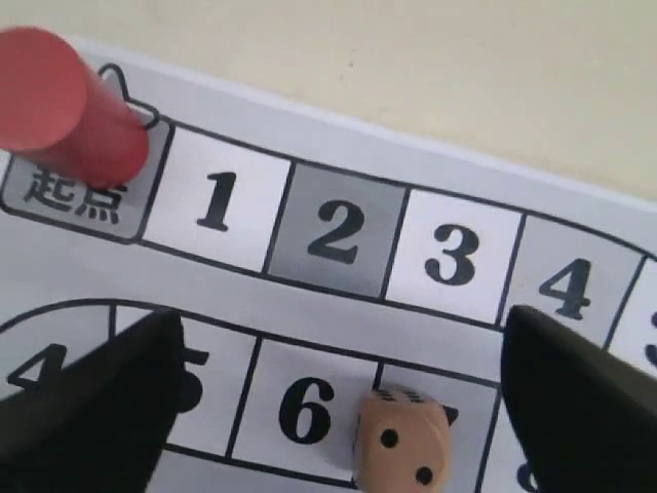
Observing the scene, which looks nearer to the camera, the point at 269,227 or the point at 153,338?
the point at 153,338

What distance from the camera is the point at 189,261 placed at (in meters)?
0.189

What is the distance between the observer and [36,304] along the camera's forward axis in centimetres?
18.4

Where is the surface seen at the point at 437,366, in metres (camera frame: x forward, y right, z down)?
(0.192, 0.042, 0.053)

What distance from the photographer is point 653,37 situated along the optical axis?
211 mm

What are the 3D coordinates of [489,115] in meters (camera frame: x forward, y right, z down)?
(0.202, 0.064, -0.044)

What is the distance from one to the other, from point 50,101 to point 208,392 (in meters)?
0.110

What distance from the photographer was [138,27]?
0.640ft

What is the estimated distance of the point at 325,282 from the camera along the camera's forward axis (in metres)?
0.192

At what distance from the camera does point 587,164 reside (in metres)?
0.203

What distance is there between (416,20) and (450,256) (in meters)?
0.095

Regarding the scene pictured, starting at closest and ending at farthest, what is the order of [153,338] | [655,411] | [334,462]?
[655,411] < [153,338] < [334,462]

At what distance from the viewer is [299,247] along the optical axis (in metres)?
0.192

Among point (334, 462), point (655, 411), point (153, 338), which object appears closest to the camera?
point (655, 411)

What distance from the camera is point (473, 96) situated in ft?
0.665

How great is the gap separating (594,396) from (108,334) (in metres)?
0.160

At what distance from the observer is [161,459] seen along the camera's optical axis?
0.182m

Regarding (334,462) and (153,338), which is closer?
(153,338)

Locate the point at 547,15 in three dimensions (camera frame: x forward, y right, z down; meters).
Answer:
(0.208, 0.090, -0.085)

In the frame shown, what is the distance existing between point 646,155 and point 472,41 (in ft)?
0.274

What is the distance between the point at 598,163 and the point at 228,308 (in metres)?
0.156

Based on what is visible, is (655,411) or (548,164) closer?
(655,411)

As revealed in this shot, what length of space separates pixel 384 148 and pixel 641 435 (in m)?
0.142
